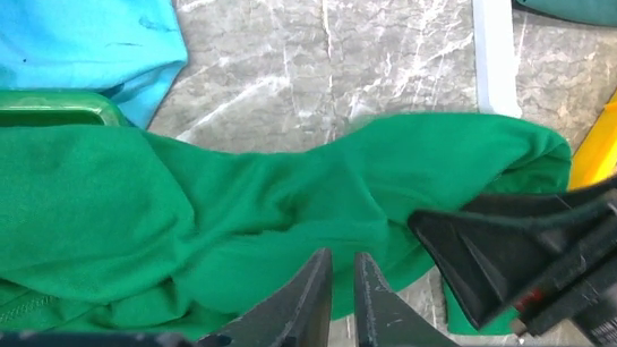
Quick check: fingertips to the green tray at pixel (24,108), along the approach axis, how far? around 96 mm
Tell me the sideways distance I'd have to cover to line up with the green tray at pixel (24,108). left 165 mm
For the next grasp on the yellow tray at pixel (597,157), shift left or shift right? right
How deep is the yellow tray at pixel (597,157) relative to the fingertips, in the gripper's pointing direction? around 215 mm
